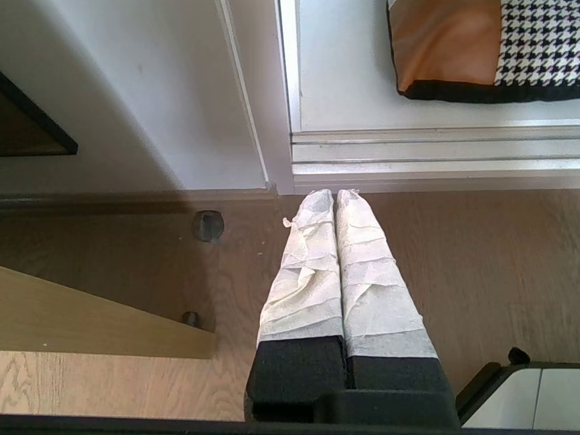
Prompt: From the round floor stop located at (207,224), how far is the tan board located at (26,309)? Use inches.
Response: Just about 21.1 inches.

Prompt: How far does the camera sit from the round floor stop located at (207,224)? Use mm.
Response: That's 771 millimetres.

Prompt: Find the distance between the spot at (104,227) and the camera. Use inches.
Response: 31.1 inches, roughly.

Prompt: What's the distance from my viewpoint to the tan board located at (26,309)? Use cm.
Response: It's roughly 23.6 centimetres from the lens.

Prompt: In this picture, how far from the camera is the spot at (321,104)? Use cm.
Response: It's roughly 78.2 centimetres from the lens.

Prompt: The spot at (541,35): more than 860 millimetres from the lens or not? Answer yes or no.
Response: no

